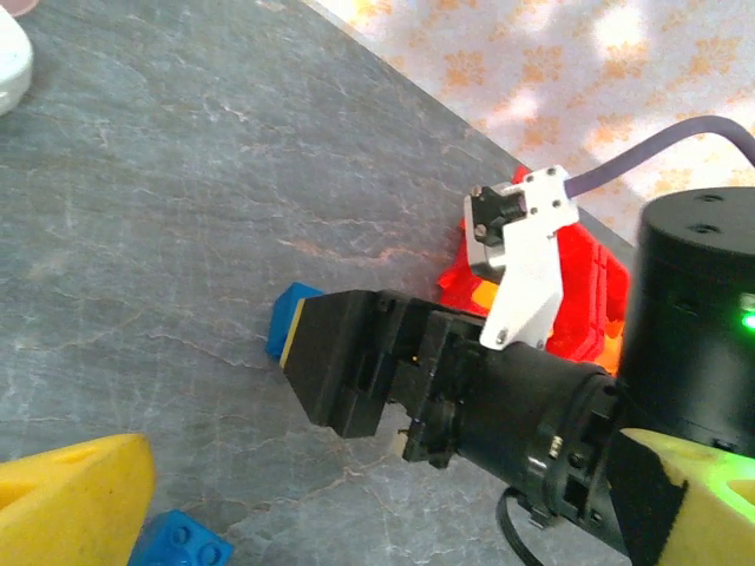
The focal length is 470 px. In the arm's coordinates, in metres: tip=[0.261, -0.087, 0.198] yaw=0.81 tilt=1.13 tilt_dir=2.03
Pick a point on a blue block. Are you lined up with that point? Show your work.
Blue block: at (284, 307)
Where the gripper would land, going straight down: (173, 517)
Offset right in the picture ~ 0.046 m
Offset up in the picture ~ 0.125 m
Picture right, in the arm's axes = (cos(yaw), sin(yaw)) = (cos(0.81), sin(0.81)) = (0.689, 0.724)
Picture up, in the arm's axes = (-sin(yaw), cos(yaw)) = (-0.724, 0.689)
Move = offset right * picture right + offset up * picture up = 0.046 * (0.689, 0.724) + 0.125 * (-0.724, 0.689) = (-0.059, 0.119) m
Goal = tip + move = (0.261, -0.087) + (-0.059, 0.119) = (0.202, 0.032) m
Length of the move = sqrt((-0.059)**2 + 0.119**2) = 0.133 m
Lined up (within 0.02 m)? 0.133 >= 0.02, so no
